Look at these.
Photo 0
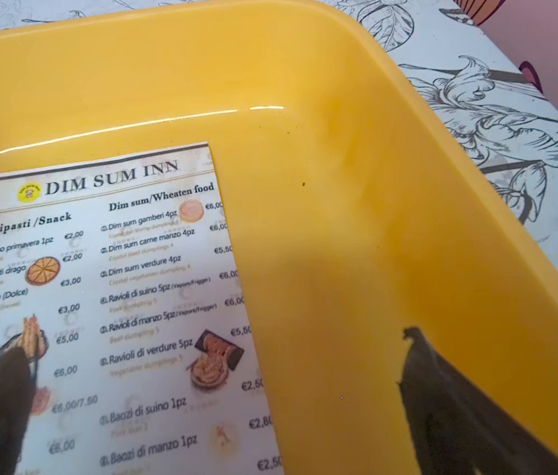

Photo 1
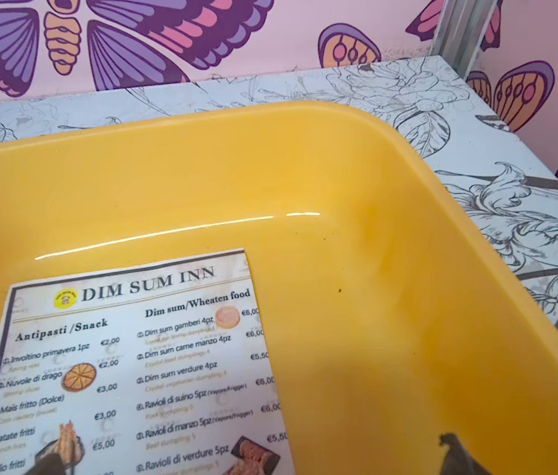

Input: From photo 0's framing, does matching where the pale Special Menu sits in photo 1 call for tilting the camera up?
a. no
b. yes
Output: b
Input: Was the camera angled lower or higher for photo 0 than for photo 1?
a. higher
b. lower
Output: b
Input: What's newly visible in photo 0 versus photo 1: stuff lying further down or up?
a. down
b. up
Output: a
